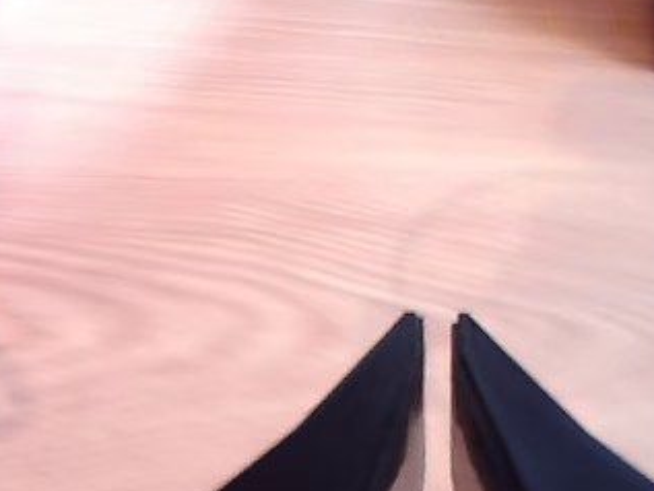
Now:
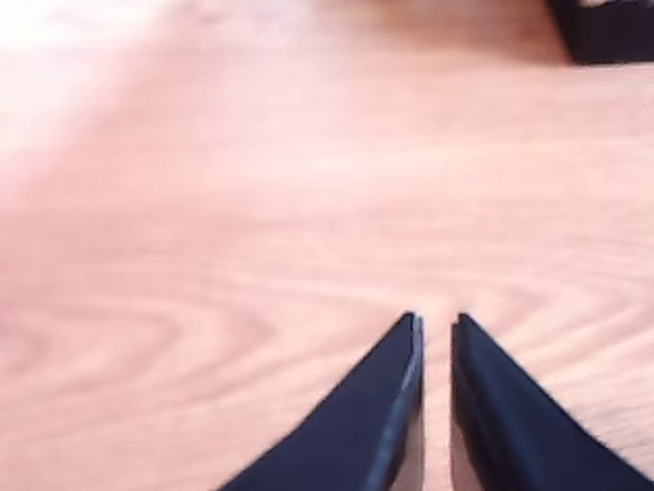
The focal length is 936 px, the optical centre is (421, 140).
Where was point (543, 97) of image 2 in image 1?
[632, 109]
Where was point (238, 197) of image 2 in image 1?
[323, 184]
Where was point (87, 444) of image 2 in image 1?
[178, 426]
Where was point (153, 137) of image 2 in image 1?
[245, 102]
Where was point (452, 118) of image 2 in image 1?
[539, 121]
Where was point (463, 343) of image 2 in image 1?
on the gripper
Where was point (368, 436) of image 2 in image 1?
on the gripper
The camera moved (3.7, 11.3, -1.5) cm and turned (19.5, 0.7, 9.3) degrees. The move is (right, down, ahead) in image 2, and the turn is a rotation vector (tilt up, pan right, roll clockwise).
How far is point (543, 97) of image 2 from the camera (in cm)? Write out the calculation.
Match in image 1: (632, 109)
Lens distortion: small
Without the rotation = (632, 109) rotated by (-19.5, -0.7, -9.3) degrees = (647, 400)
Disparity in y = 400 − 97 = 303 px
Pixels from centre = 400 − 140 = 260 px
Depth = (focal length × move down − pixels from centre × move ahead) ÷ disparity = (936 × 11.3 − 260 × (-1.5)) ÷ 303 = (10576.8 − (-390)) ÷ 303 = 10966.8 ÷ 303 = 36.2 cm
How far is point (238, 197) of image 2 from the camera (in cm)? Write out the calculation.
Match in image 1: (323, 184)
Lens distortion: small
Without the rotation = (323, 184) rotated by (-19.5, -0.7, -9.3) degrees = (339, 539)
Disparity in y = 539 − 197 = 342 px
Pixels from centre = 539 − 140 = 399 px
Depth = (focal length × move down − pixels from centre × move ahead) ÷ disparity = (936 × 11.3 − 399 × (-1.5)) ÷ 342 = (10576.8 − (-598.5)) ÷ 342 = 11175.3 ÷ 342 = 32.7 cm
